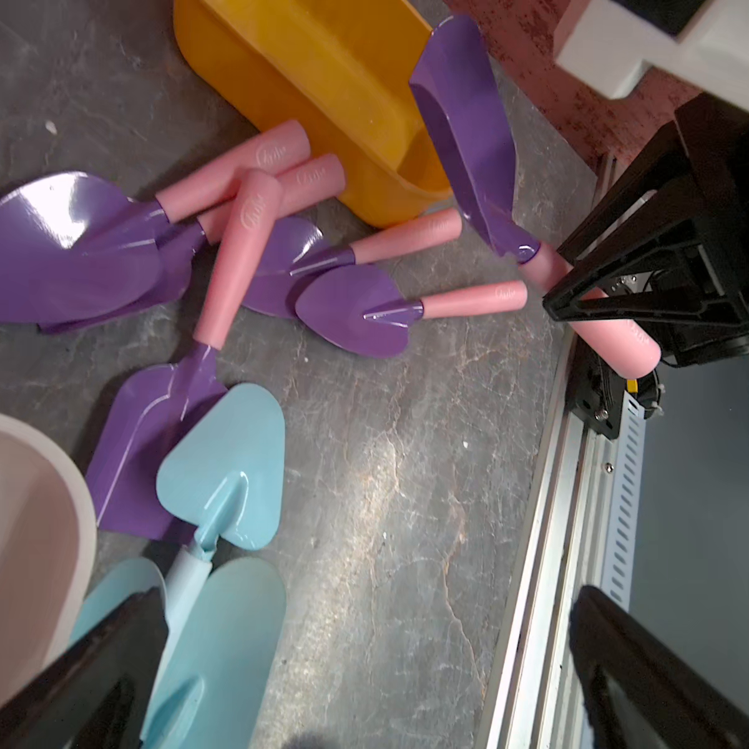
Is the light blue shovels @ x=224, y=648 sitting left or right of the fingertips?
a. left
b. right

a. left

Up or down relative to the camera picture to get the arm pointing at the light blue shovels @ x=224, y=648?
a. down
b. up

a. down

How much does the wrist need to advance for the fingertips to be even with the light blue shovels @ x=224, y=648?
a. 45 mm
b. 115 mm
c. 28 mm
d. 72 mm

d. 72 mm

